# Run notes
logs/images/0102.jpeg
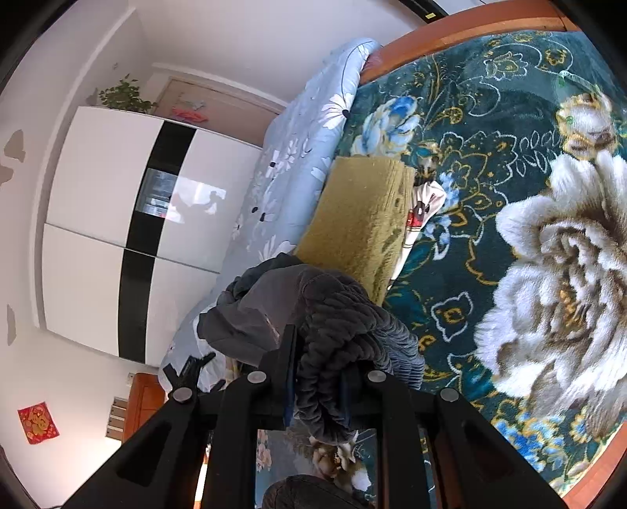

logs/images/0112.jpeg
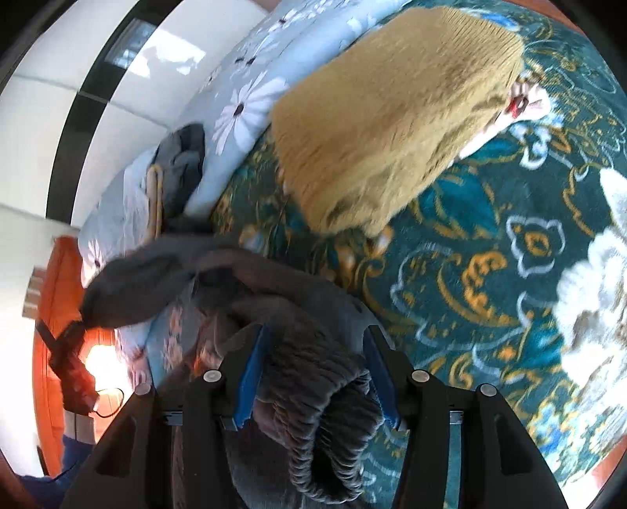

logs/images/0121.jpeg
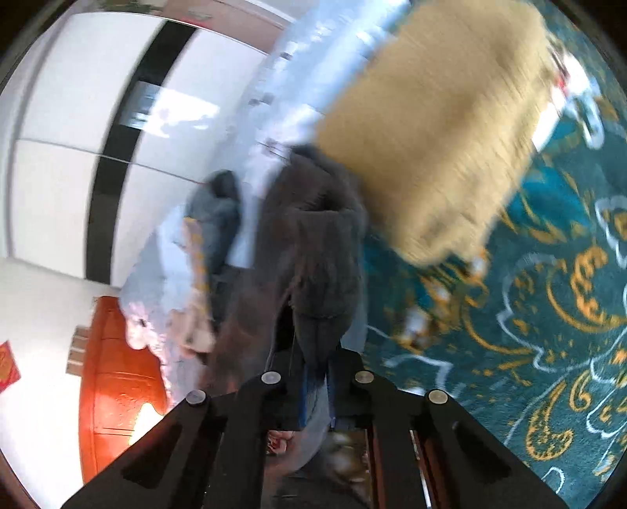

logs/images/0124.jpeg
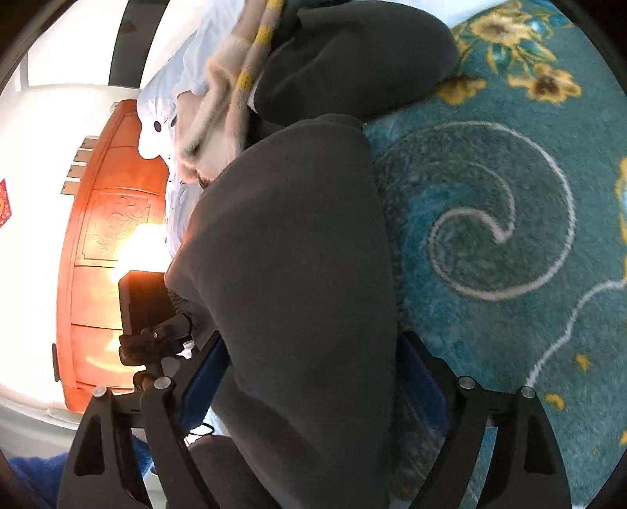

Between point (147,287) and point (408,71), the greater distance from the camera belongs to point (147,287).
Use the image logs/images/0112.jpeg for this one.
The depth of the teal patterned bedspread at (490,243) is 6.2 in.
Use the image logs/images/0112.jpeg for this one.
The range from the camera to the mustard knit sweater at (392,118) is 5.8 in.
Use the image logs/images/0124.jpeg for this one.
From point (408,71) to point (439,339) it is 5.4 in.
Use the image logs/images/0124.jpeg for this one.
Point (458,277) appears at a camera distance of 3.8 in.
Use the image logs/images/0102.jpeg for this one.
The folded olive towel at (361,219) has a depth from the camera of 12.3 in.
